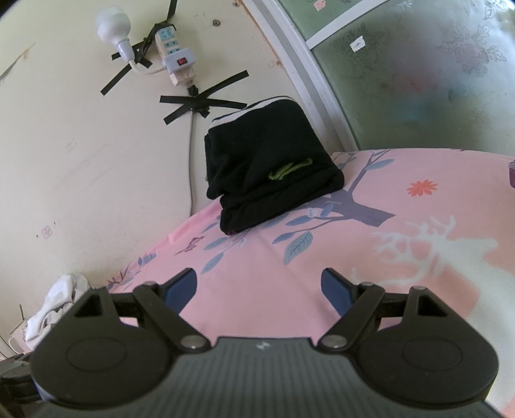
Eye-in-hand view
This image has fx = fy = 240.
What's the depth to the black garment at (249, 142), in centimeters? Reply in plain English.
The depth of the black garment at (249, 142) is 35.7 centimeters.

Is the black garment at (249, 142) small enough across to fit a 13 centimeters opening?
Nope

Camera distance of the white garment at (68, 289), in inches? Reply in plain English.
Seen from the camera, the white garment at (68, 289) lies at a depth of 14.1 inches.

